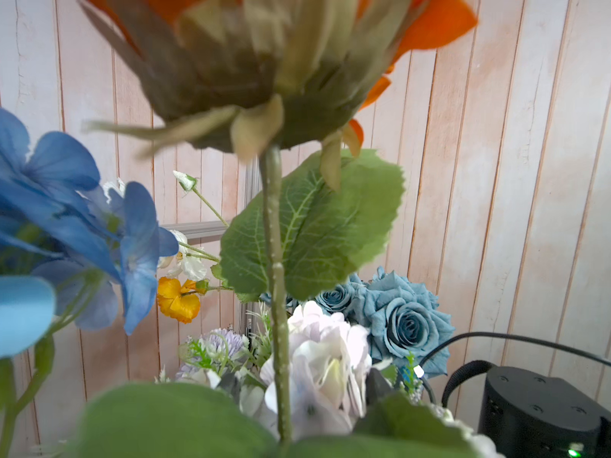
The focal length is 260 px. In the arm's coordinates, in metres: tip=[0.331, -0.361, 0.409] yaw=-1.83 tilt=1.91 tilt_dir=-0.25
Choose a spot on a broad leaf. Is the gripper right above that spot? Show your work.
Broad leaf: at (395, 418)
Where the gripper would land: (298, 385)
Error right in the image ≈ 0.026 m
Error up in the image ≈ -0.025 m
Image right, in the arm's axes = (cos(yaw), sin(yaw)) = (cos(-1.83), sin(-1.83)) = (-0.256, -0.967)
Image up, in the arm's axes = (-sin(yaw), cos(yaw)) = (0.967, -0.256)
Move = error right × image right + error up × image up = 0.026 × (-0.256, -0.967) + (-0.025) × (0.967, -0.256) = (-0.031, -0.019) m
New position = tip + move = (0.331, -0.361) + (-0.031, -0.019) = (0.300, -0.380) m
Distance to move = √((-0.031)² + (-0.019)²) = 0.036 m
Lined up (within 0.02 m)? 0.036 ≥ 0.02, so no
